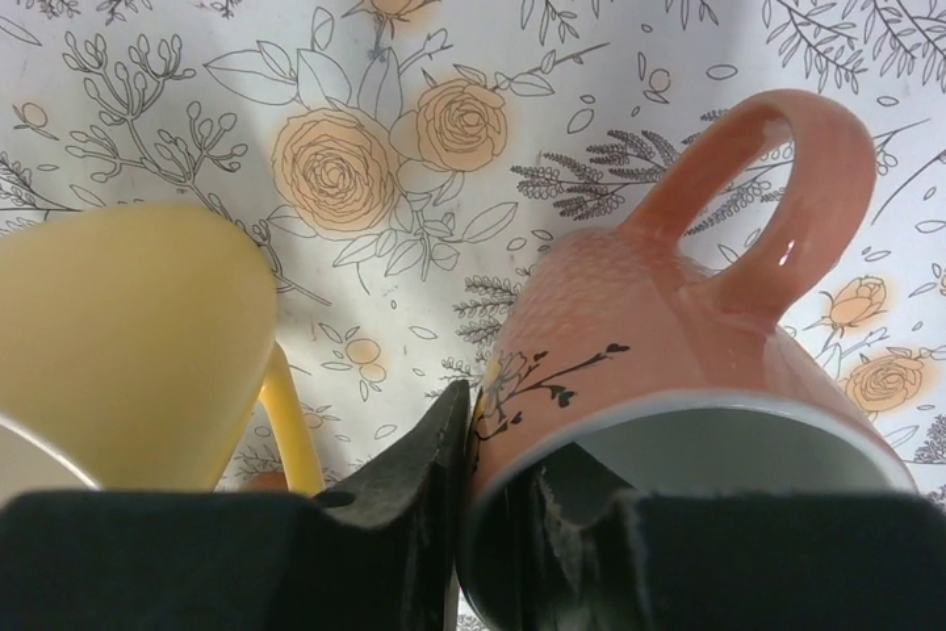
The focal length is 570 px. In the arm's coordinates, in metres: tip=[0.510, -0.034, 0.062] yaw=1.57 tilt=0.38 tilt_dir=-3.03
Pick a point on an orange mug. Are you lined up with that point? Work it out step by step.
Orange mug: at (649, 368)
Where the gripper would land: (494, 303)
Offset right in the picture: about 0.029 m
Offset up in the picture: about 0.038 m (measured in the arm's xy plane; from this camera angle, the point appears below the landing spot)
Picture right, in the arm's axes = (cos(yaw), sin(yaw)) = (cos(1.57), sin(1.57)) = (0.001, 1.000)
Picture up, in the arm's axes = (-sin(yaw), cos(yaw)) = (-1.000, 0.001)
Move = offset right * picture right + offset up * picture up = 0.029 * (0.001, 1.000) + 0.038 * (-1.000, 0.001) = (-0.038, 0.029) m
New position = tip + move = (0.510, -0.034) + (-0.038, 0.029) = (0.472, -0.005) m
Distance to move = sqrt((-0.038)^2 + 0.029^2) = 0.048 m
Lined up (within 0.02 m)? 0.048 >= 0.02, so no
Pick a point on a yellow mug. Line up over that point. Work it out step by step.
Yellow mug: at (107, 355)
Where the gripper would land: (494, 303)
Offset right in the picture: about -0.072 m
Offset up in the picture: about 0.030 m (measured in the arm's xy plane; from this camera angle, the point appears below the landing spot)
Picture right, in the arm's axes = (cos(yaw), sin(yaw)) = (cos(1.57), sin(1.57)) = (0.001, 1.000)
Picture up, in the arm's axes = (-sin(yaw), cos(yaw)) = (-1.000, 0.001)
Move = offset right * picture right + offset up * picture up = -0.072 * (0.001, 1.000) + 0.030 * (-1.000, 0.001) = (-0.030, -0.072) m
New position = tip + move = (0.510, -0.034) + (-0.030, -0.072) = (0.480, -0.106) m
Distance to move = sqrt((-0.030)^2 + (-0.072)^2) = 0.078 m
Lined up before moving (within 0.02 m)? 0.078 >= 0.02, so no
